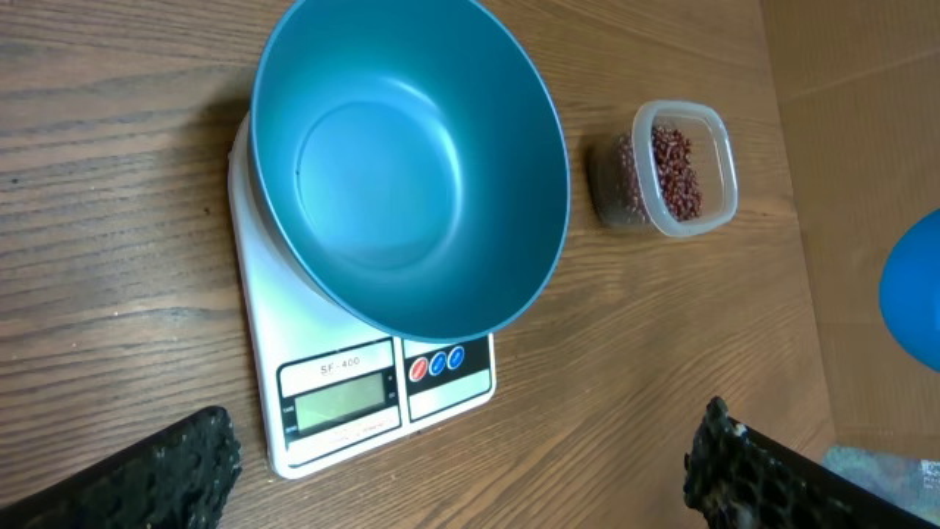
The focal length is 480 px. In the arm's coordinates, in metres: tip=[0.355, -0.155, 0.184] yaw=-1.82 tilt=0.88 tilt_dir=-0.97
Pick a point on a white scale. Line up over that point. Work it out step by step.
White scale: at (353, 400)
Going straight down, the gripper lands at: (236, 375)
Offset right in the image ≈ 0.058 m
Offset up in the image ≈ -0.013 m
Image right, in the arm's axes = (cos(yaw), sin(yaw)) = (cos(-1.82), sin(-1.82)) = (-0.247, -0.969)
Image up, in the arm's axes = (-sin(yaw), cos(yaw)) = (0.969, -0.247)
Move = offset right · image right + offset up · image up = 0.058 · (-0.247, -0.969) + (-0.013) · (0.969, -0.247) = (-0.027, -0.053) m
Goal = tip + move = (0.355, -0.155) + (-0.027, -0.053) = (0.328, -0.208) m
Length of the move = √((-0.027)² + (-0.053)²) = 0.059 m
Lined up before moving (within 0.02 m)? 0.059 ≥ 0.02, so no
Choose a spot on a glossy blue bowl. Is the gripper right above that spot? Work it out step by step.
Glossy blue bowl: at (413, 160)
Going straight down, the gripper lands at: (236, 375)
Offset right in the image ≈ 0.075 m
Offset up in the image ≈ 0.122 m
Image right, in the arm's axes = (cos(yaw), sin(yaw)) = (cos(-1.82), sin(-1.82)) = (-0.247, -0.969)
Image up, in the arm's axes = (-sin(yaw), cos(yaw)) = (0.969, -0.247)
Move = offset right · image right + offset up · image up = 0.075 · (-0.247, -0.969) + 0.122 · (0.969, -0.247) = (0.100, -0.103) m
Goal = tip + move = (0.355, -0.155) + (0.100, -0.103) = (0.455, -0.258) m
Length of the move = √(0.100² + (-0.103)²) = 0.144 m
Lined up (within 0.02 m)? 0.144 ≥ 0.02, so no
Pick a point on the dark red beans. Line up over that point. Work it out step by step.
Dark red beans: at (671, 165)
Going straight down, the gripper lands at: (236, 375)
Offset right in the image ≈ 0.357 m
Offset up in the image ≈ 0.189 m
Image right, in the arm's axes = (cos(yaw), sin(yaw)) = (cos(-1.82), sin(-1.82)) = (-0.247, -0.969)
Image up, in the arm's axes = (-sin(yaw), cos(yaw)) = (0.969, -0.247)
Move = offset right · image right + offset up · image up = 0.357 · (-0.247, -0.969) + 0.189 · (0.969, -0.247) = (0.095, -0.393) m
Goal = tip + move = (0.355, -0.155) + (0.095, -0.393) = (0.450, -0.548) m
Length of the move = √(0.095² + (-0.393)²) = 0.404 m
Lined up before moving (within 0.02 m)? 0.404 ≥ 0.02, so no
